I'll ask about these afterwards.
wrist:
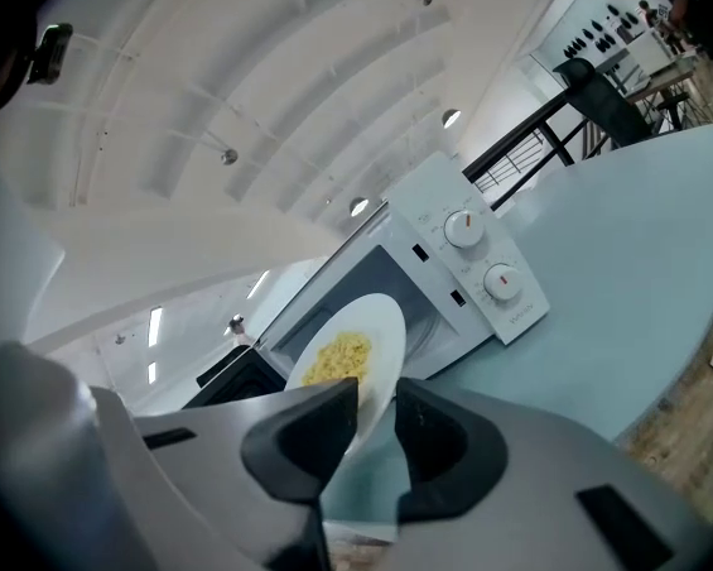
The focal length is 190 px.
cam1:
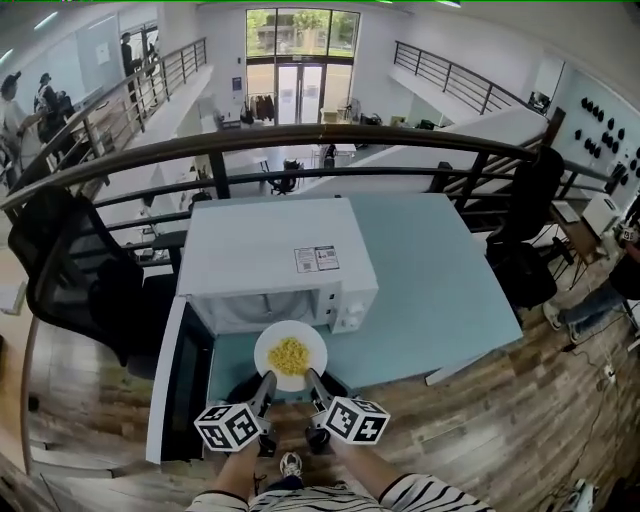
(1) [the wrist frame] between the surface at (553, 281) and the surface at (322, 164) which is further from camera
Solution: The surface at (322, 164).
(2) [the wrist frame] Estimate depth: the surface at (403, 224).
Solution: 21.7 cm.
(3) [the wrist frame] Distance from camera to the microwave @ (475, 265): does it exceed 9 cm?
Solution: Yes.
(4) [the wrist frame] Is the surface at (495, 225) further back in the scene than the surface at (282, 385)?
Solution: No.
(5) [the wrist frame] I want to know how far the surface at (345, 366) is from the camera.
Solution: 14.6 cm.
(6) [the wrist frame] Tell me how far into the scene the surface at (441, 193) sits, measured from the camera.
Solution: 17.4 cm.
